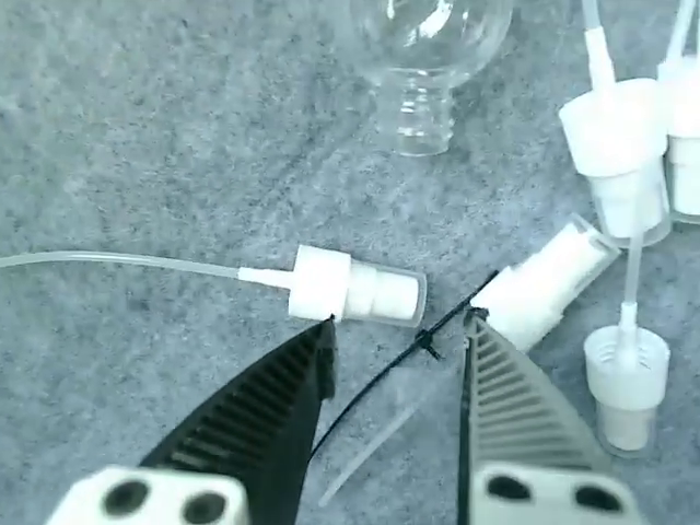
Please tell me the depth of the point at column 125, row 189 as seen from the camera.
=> 0.170 meters.
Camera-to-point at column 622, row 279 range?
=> 0.155 meters.
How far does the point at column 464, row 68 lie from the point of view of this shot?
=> 0.137 meters.
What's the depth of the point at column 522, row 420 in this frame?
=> 0.090 meters.
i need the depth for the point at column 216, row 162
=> 0.162 meters.
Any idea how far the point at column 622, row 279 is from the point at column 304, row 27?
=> 0.123 meters.
